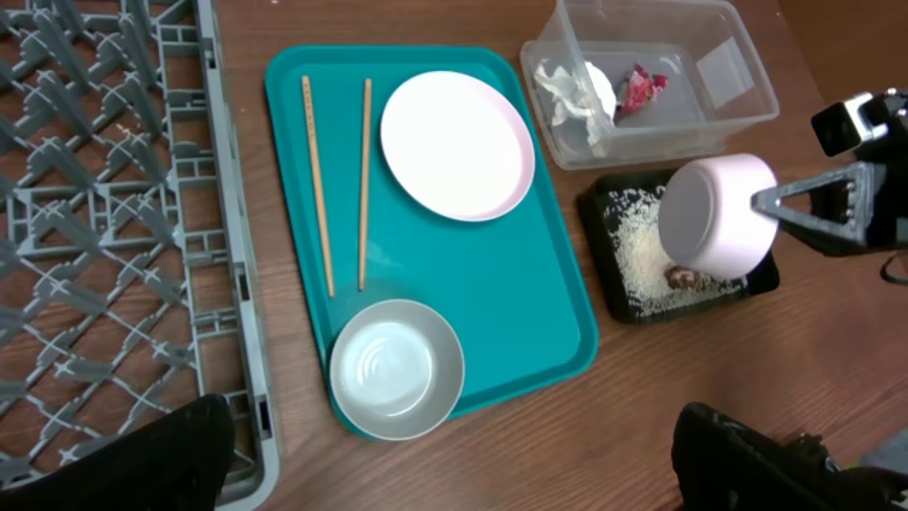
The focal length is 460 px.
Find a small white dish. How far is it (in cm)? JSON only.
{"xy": [456, 132], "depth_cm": 54.0}
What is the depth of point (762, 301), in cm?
66.1
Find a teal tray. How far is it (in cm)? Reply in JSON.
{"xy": [490, 271], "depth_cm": 51.3}
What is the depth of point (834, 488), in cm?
6.0
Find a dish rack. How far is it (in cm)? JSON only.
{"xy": [134, 334], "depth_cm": 35.6}
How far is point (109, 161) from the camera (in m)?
0.387
